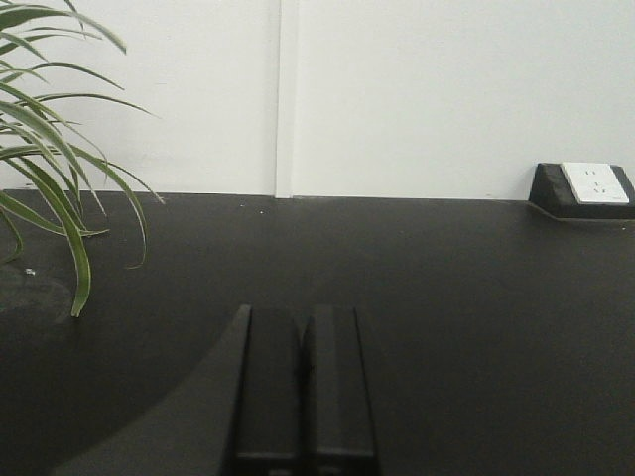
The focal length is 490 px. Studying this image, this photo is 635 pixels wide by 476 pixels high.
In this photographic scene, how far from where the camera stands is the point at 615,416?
35.9 cm

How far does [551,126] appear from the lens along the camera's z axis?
825 millimetres

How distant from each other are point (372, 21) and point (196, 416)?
0.752 metres

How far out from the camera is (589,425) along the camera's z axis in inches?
13.75

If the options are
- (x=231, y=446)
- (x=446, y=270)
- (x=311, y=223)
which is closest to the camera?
(x=231, y=446)

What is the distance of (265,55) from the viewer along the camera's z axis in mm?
742

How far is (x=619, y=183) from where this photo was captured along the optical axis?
813mm

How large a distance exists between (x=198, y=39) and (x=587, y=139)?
657mm

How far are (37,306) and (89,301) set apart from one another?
4.5 centimetres

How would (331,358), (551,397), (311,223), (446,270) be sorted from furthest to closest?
1. (311,223)
2. (446,270)
3. (551,397)
4. (331,358)

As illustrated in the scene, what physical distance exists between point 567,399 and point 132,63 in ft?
2.233

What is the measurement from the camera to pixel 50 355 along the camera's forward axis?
0.396 metres

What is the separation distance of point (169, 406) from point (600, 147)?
942mm

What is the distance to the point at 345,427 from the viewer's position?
0.078 m

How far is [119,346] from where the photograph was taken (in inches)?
16.15

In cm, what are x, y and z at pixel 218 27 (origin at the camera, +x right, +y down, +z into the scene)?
(-12.9, -28.0, 72.4)

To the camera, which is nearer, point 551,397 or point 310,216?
point 551,397

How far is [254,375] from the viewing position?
0.300 ft

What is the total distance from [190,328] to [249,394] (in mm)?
372

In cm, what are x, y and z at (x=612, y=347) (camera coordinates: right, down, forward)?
(27.4, 11.7, 44.6)

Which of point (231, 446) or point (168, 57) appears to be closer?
point (231, 446)

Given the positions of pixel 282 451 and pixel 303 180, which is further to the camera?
pixel 303 180

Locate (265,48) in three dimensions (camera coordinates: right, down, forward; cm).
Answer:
(-6.2, -25.5, 73.9)
